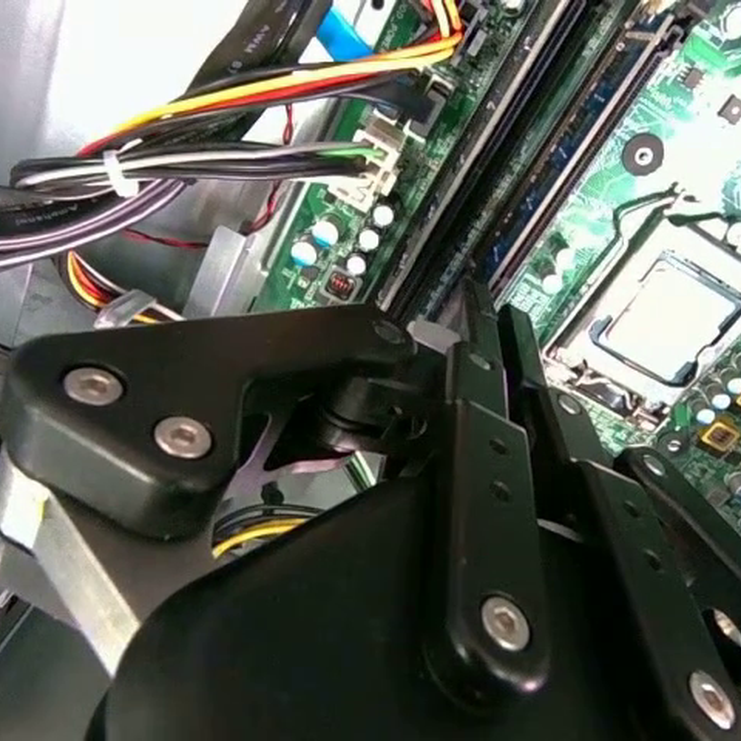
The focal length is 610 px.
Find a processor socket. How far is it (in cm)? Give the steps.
Position in the image: (675, 294)
Edge pixels: (585, 394), (720, 241)
Size in pixels = sqrt((720 - 585)^2 + (394 - 241)^2) = 204 px
True size ≈ 6.5 cm
Depth = focal length * true size / size in pixels = 610 * 6.5 / 204 = 19.4 cm
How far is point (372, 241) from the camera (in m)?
0.181
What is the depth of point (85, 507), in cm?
7.1
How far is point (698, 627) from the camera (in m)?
0.078
